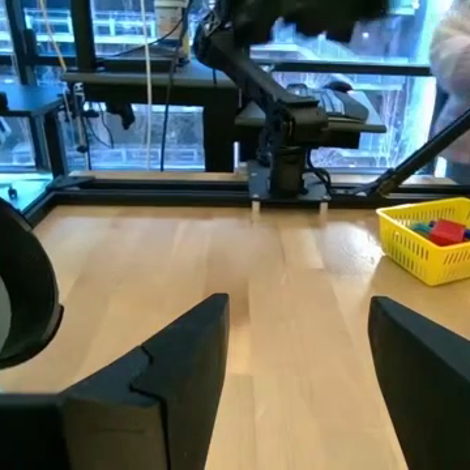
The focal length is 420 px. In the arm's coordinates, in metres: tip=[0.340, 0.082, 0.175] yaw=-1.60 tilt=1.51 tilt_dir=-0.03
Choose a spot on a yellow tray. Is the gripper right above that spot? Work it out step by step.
Yellow tray: at (448, 265)
Where the gripper would land: below the picture
Offset right in the picture ≈ 0.199 m
Offset up in the picture ≈ 0.318 m
Picture right, in the arm's axes = (cos(yaw), sin(yaw)) = (cos(-1.60), sin(-1.60)) = (-0.029, -1.000)
Picture up, in the arm's axes = (-sin(yaw), cos(yaw)) = (1.000, -0.029)
Move = offset right × picture right + offset up × picture up = 0.199 × (-0.029, -1.000) + 0.318 × (1.000, -0.029) = (0.312, -0.208) m
New position = tip + move = (0.340, 0.082) + (0.312, -0.208) = (0.652, -0.126) m
Distance to move = √(0.312² + (-0.208)²) = 0.375 m
Lined up (within 0.02 m)? 0.375 ≥ 0.02, so no
